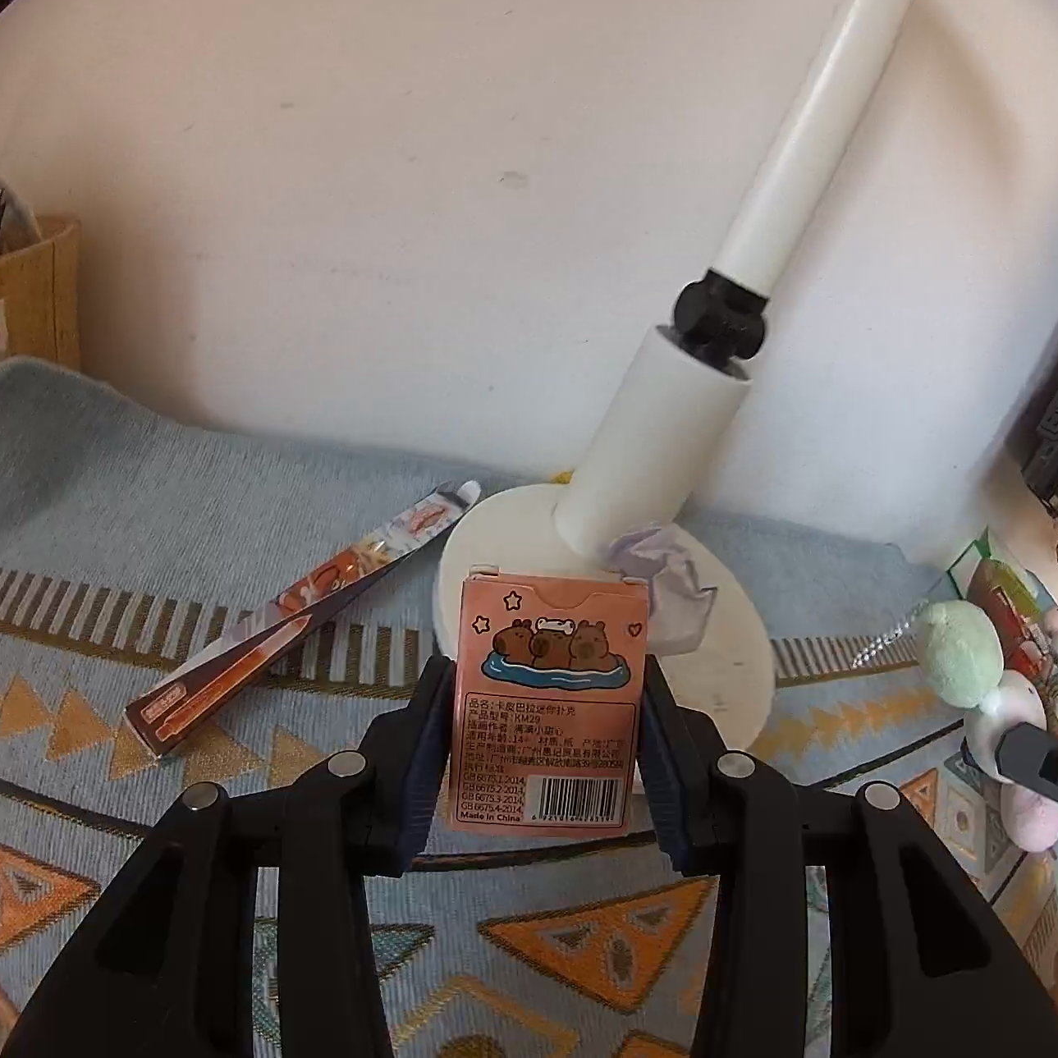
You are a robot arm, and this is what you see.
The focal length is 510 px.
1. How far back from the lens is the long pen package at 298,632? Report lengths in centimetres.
I'd estimate 16.1cm.
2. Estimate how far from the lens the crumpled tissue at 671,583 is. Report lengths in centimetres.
Depth: 16.7cm.
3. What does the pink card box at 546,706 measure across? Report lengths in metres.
I'd estimate 0.039m.
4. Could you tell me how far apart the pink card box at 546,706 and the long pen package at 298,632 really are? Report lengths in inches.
4.1in
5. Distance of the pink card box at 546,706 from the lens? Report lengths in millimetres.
100mm from the camera.
